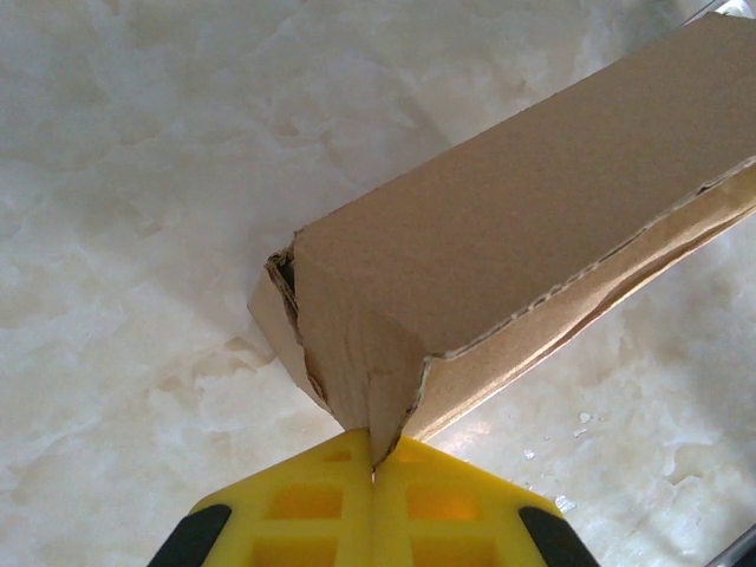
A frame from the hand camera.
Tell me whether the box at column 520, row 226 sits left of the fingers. No.
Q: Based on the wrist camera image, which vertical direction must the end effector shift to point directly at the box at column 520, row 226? Up.
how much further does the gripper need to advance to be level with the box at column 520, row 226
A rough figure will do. About 0.01 m.
